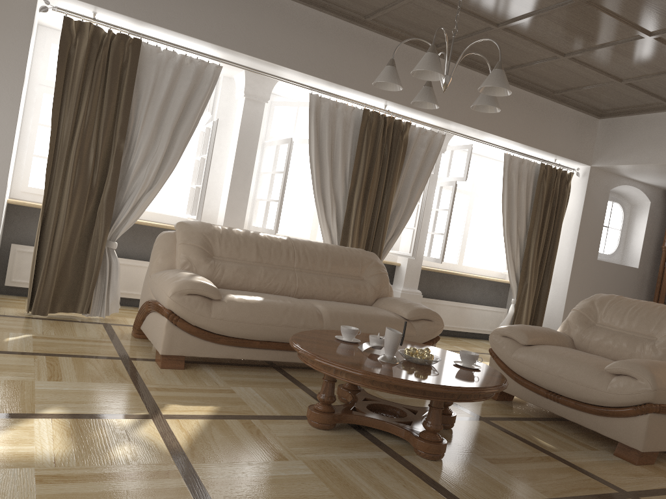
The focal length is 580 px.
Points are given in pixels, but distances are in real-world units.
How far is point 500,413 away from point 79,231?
130 inches

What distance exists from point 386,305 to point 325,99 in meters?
2.00

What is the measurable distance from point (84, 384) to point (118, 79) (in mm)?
2493

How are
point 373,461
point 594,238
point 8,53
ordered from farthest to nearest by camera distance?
point 594,238
point 8,53
point 373,461

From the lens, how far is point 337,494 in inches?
85.7

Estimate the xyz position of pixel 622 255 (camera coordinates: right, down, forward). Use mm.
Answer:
(3777, 72, 7536)

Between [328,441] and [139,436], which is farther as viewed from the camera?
[328,441]

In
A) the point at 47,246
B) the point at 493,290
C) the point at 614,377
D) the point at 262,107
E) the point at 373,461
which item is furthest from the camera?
the point at 493,290

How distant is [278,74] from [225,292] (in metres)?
2.30

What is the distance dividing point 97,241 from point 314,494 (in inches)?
120

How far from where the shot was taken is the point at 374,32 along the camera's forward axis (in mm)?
5226

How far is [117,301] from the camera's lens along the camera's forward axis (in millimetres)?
4609

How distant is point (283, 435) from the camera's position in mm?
2704

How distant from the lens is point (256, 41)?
4.73 m

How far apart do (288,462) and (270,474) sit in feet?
0.53

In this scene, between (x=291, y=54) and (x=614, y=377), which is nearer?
(x=614, y=377)

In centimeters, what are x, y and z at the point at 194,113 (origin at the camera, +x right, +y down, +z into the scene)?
(-113, -111, 472)

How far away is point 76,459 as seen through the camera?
2088 mm

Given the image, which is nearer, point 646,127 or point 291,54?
point 291,54

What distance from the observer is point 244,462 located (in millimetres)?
2317

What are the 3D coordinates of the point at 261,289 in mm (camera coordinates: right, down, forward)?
(-524, 294, 4243)

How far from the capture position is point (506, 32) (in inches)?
188

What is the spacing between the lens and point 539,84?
6019 millimetres
